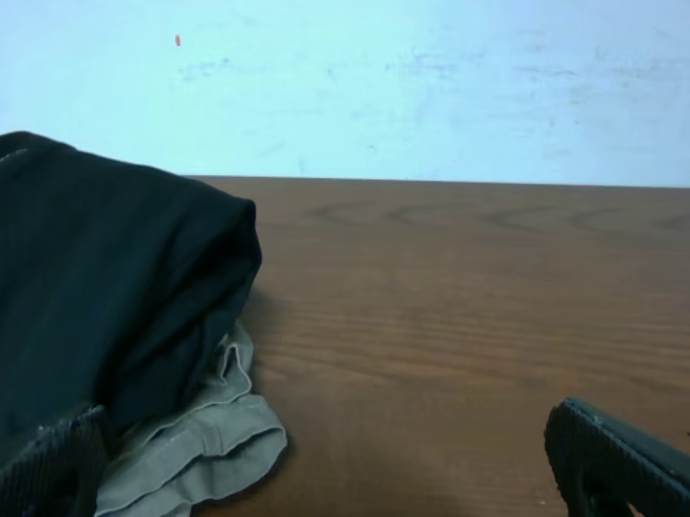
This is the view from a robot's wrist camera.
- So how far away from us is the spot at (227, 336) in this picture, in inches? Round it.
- 12 in
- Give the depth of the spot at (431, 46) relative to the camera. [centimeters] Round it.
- 52 cm
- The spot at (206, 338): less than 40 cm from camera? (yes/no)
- Yes
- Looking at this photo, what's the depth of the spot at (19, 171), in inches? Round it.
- 9 in
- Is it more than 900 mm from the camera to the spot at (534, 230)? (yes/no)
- No
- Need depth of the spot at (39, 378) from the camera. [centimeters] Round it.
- 17 cm
